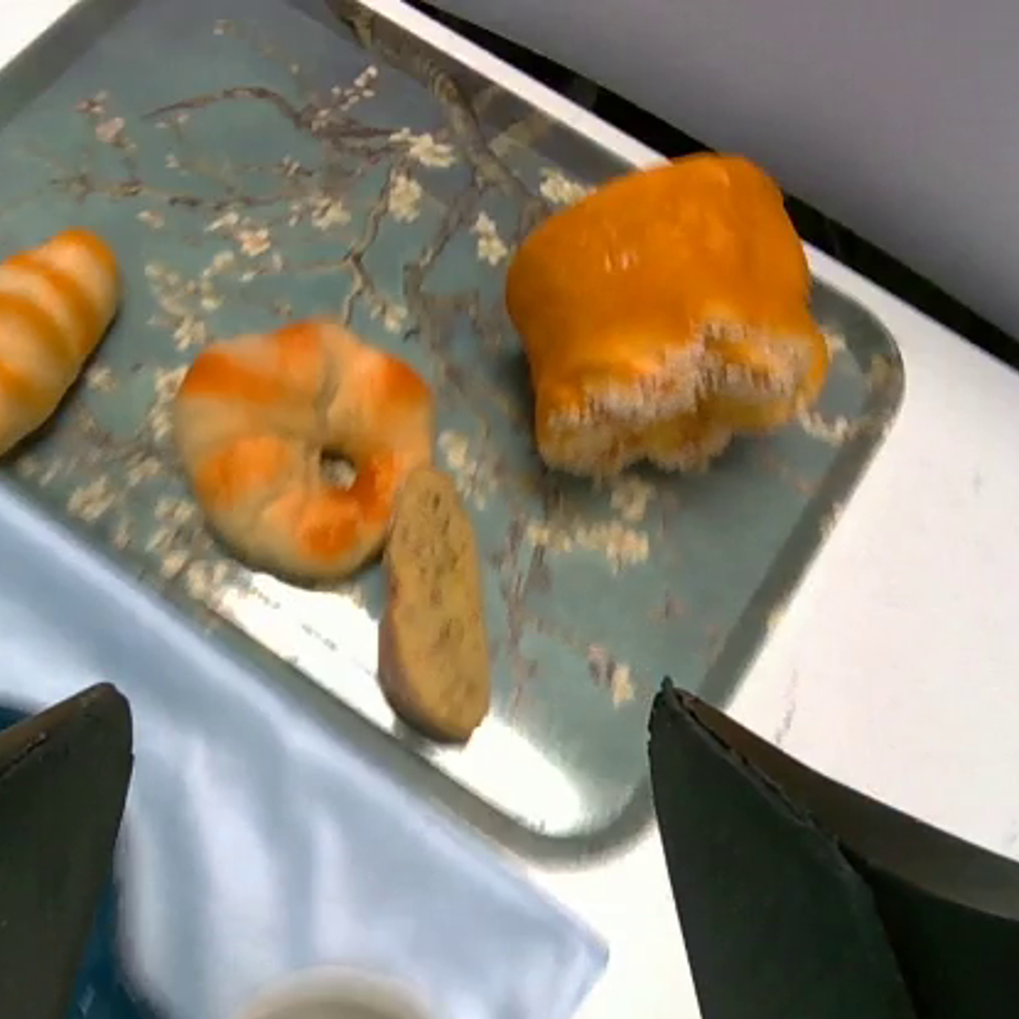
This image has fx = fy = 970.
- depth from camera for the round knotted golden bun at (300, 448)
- 38.7 cm.
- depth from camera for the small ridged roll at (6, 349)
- 38.6 cm.
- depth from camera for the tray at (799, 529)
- 43.6 cm.
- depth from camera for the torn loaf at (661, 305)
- 34.5 cm.
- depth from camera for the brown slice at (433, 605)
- 37.2 cm.
